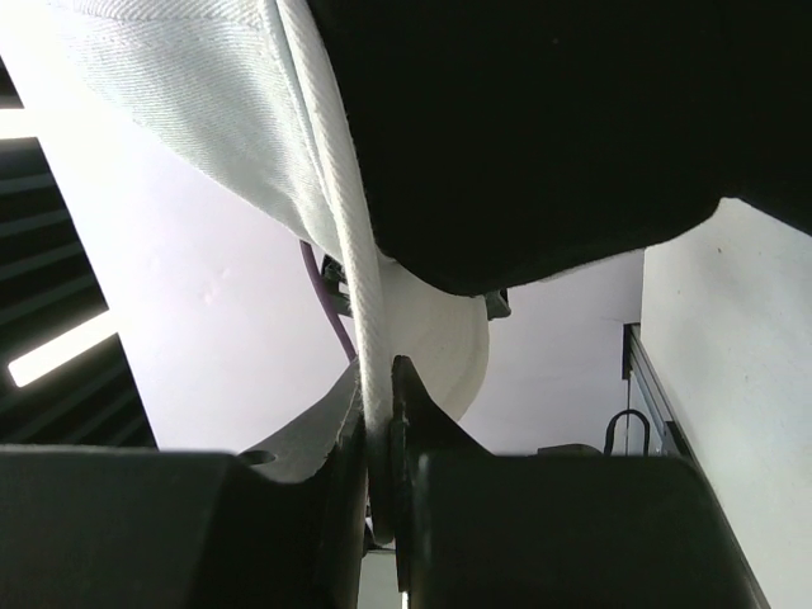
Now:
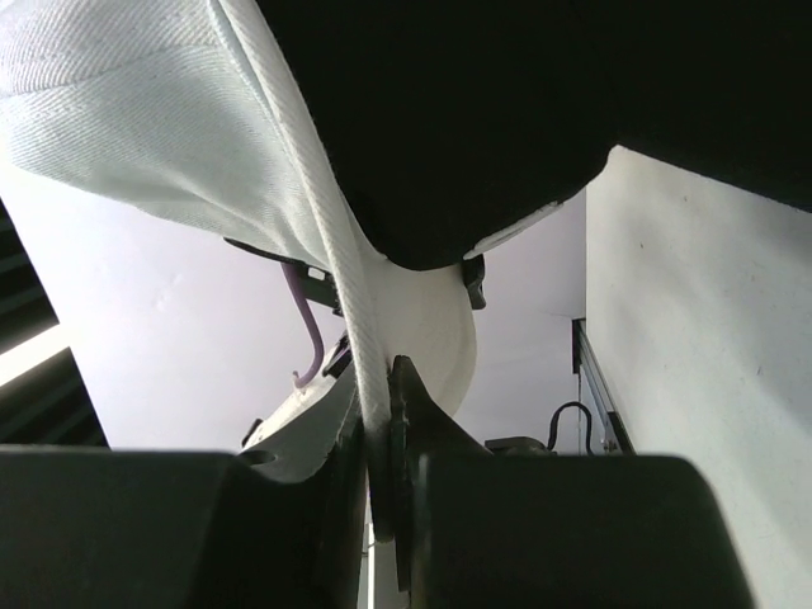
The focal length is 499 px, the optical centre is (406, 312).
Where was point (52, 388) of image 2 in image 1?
[99, 373]
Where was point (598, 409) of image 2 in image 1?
[652, 417]
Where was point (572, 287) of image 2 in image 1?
[626, 291]
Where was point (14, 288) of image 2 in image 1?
[66, 276]
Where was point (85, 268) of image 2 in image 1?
[138, 259]
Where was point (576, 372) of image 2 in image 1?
[626, 378]
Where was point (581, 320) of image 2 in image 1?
[634, 325]
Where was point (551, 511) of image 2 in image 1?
on the gripper
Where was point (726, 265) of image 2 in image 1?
out of view
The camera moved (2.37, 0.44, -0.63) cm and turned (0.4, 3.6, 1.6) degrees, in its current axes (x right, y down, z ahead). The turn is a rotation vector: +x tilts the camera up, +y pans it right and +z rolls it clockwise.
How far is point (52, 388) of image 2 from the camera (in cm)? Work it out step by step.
Same point in image 1: (99, 373)
Lens distortion: small
With the camera's turn undone = (99, 373) rotated by (-0.4, -3.6, -1.6) degrees = (56, 389)
Parallax in x = 56 - 52 = 4 px, too small to triangulate
Depth ≈ 235.0 cm
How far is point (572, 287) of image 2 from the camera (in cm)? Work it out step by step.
Same point in image 1: (626, 291)
Lens distortion: small
With the camera's turn undone = (626, 291) rotated by (-0.4, -3.6, -1.6) degrees = (589, 289)
Parallax in x = 589 - 572 = 17 px
Pixels from centre = 589 - 406 = 183 px
Depth = (focal length * move right - pixels from centre * move ahead) / parallax = (499 * 2.37 - 183 * (-0.63)) / 17 = (1182.63 - (-115.29)) / 17 = 1297.92 / 17 = 76.3 cm
